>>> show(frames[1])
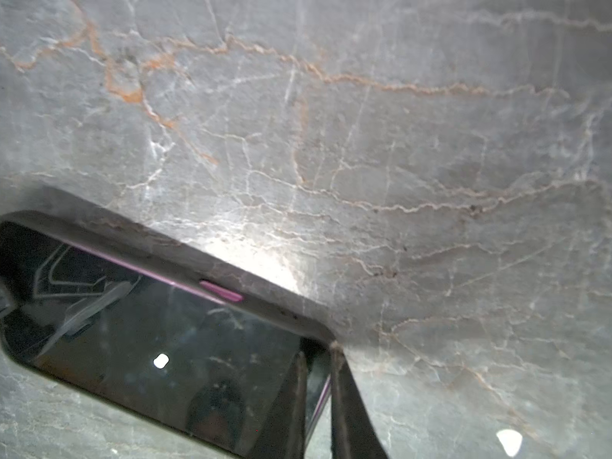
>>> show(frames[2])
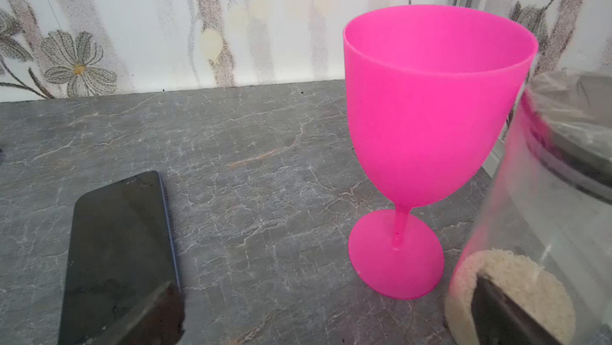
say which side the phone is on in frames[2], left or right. left
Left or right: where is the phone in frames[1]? left
